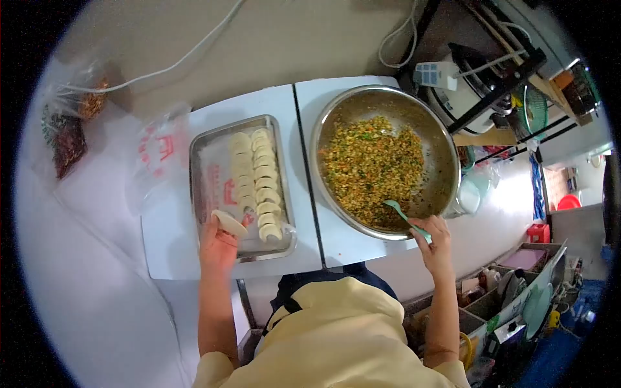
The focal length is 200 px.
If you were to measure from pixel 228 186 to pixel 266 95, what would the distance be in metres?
0.29

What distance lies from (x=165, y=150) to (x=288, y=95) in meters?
0.42

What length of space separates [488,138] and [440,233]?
620mm

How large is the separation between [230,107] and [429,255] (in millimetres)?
636

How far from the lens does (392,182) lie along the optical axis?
17.87 inches

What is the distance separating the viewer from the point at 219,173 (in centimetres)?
48.9

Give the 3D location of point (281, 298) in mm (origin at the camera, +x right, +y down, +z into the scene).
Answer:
(-80, 228, 419)

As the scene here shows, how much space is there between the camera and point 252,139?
0.49 m

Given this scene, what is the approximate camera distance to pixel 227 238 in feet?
1.08

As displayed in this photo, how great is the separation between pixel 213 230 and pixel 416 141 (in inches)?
20.45

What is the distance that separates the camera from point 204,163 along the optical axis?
19.04 inches

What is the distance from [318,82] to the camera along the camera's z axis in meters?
0.51

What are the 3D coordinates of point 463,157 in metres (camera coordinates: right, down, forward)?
(0.809, -0.238, 0.858)

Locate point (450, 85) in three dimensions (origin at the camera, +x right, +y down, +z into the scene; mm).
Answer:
(321, -274, 333)

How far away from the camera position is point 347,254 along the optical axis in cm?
46.9

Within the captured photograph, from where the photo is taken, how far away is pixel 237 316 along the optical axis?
1085 mm

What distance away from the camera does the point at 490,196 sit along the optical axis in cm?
134.2
